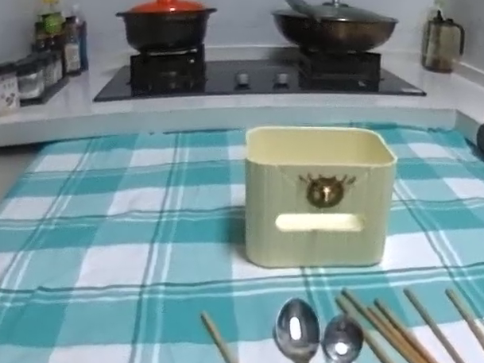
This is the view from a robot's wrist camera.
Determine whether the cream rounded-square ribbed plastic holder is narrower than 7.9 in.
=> yes
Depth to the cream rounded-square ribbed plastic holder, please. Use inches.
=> 19.6
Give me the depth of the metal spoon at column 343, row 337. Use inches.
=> 16.7
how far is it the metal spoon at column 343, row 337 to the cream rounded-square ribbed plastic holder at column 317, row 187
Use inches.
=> 6.3
